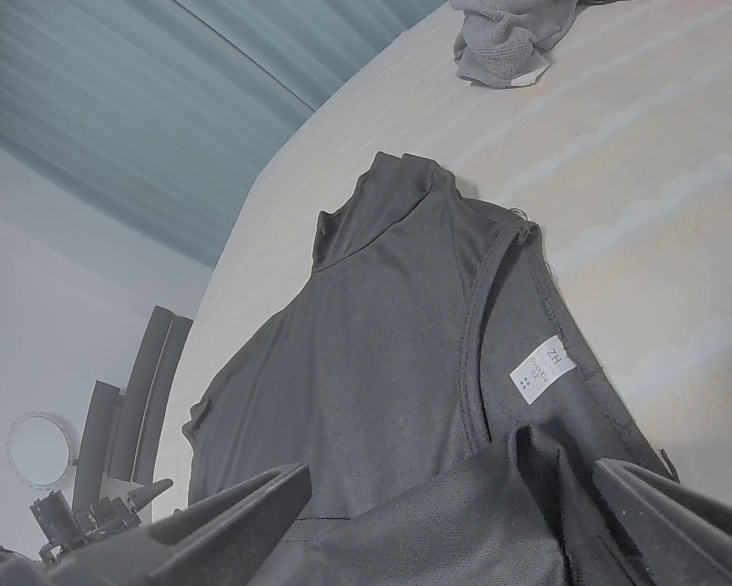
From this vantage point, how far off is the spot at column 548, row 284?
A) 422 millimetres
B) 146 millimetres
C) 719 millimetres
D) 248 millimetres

B

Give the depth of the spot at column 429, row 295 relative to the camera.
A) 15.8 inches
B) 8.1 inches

B

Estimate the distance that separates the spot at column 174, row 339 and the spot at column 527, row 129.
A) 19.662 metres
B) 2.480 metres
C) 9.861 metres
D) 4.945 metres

B

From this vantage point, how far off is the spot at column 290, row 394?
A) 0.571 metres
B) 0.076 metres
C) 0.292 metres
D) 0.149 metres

C

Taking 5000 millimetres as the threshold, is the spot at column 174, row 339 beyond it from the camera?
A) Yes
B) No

B

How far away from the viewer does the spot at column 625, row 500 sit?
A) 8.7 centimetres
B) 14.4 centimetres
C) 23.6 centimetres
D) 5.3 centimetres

D

